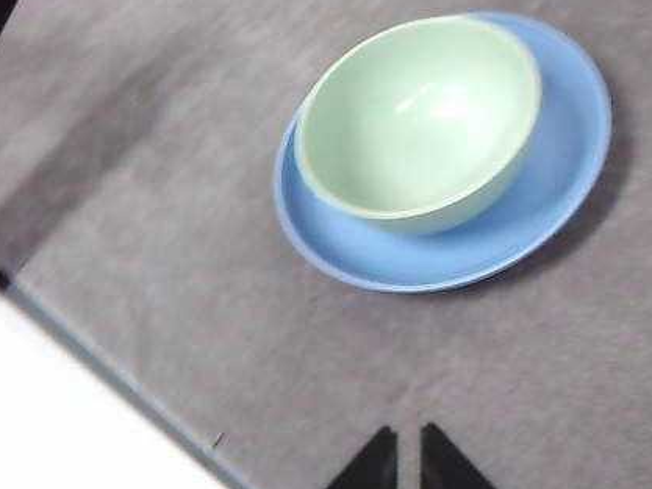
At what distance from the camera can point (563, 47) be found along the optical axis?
0.409 meters

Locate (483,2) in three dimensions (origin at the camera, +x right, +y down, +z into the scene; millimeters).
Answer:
(109, -167, 488)

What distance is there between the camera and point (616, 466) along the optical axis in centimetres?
30.4

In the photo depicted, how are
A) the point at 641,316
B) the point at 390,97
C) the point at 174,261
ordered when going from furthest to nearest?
the point at 174,261 > the point at 390,97 > the point at 641,316

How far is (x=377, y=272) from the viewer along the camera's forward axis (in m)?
0.394

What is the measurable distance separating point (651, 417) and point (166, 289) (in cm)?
29.5

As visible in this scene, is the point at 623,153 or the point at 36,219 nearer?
the point at 623,153

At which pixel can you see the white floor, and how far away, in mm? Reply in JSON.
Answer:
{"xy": [35, 488], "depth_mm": 413}

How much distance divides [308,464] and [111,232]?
0.755 ft

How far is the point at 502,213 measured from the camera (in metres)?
0.394

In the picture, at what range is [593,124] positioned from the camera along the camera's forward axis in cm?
38.3

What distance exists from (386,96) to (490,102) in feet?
0.212

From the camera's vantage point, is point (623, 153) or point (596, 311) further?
point (623, 153)

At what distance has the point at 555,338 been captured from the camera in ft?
1.131

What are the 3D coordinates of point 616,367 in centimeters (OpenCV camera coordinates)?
(14.0, 6.0, 32.6)

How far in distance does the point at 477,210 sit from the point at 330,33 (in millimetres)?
229

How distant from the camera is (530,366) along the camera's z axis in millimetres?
342

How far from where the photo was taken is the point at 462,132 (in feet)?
1.386
